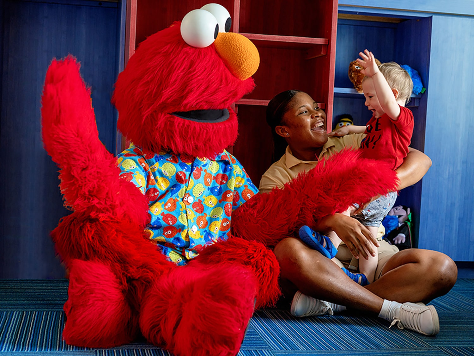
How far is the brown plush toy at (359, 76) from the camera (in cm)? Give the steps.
Edges: (377, 59), (356, 91)
Physical size ~ 18.2 cm
Size in the image = sqrt((377 - 356)**2 + (91 - 59)**2) = 38 px
Focal length ~ 480 px
Depth = focal length * physical size / size in the image = 480 * 18.2 / 38 = 229.9 cm
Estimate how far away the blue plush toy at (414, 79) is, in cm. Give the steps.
Edges: (406, 64), (419, 93)
Physical size ~ 14.6 cm
Size in the image = sqrt((419 - 406)**2 + (93 - 64)**2) = 32 px
Depth = focal length * physical size / size in the image = 480 * 14.6 / 32 = 219.0 cm
